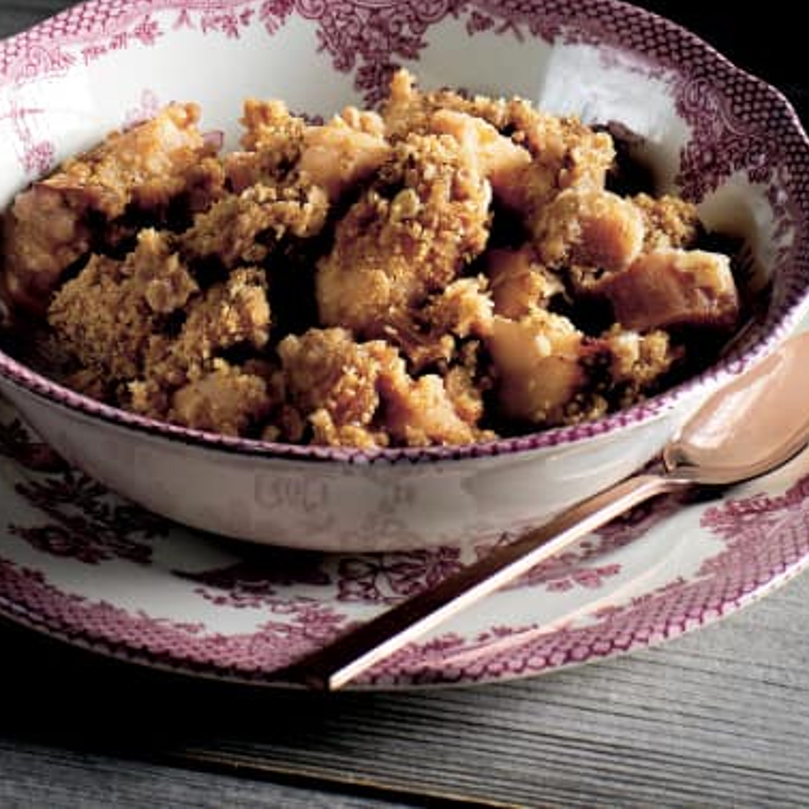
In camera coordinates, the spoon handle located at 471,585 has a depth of 565 millimetres.
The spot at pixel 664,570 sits 584 millimetres from the camera.
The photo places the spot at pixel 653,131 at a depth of 665 millimetres.
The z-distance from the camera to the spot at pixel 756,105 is 649 millimetres.
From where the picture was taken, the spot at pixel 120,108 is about 661 millimetres away.
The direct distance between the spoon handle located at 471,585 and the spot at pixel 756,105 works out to 135 millimetres.
